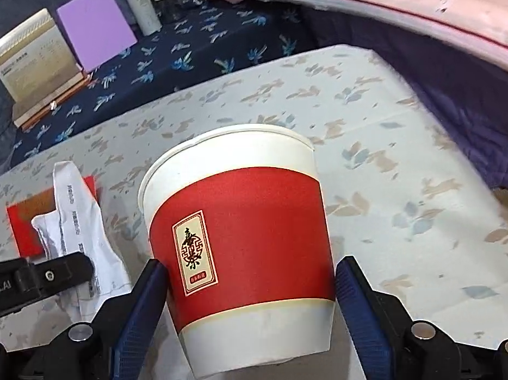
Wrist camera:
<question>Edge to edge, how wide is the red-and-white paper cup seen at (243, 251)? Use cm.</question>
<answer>6.3cm</answer>
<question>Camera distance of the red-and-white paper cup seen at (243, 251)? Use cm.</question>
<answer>10.8cm</answer>
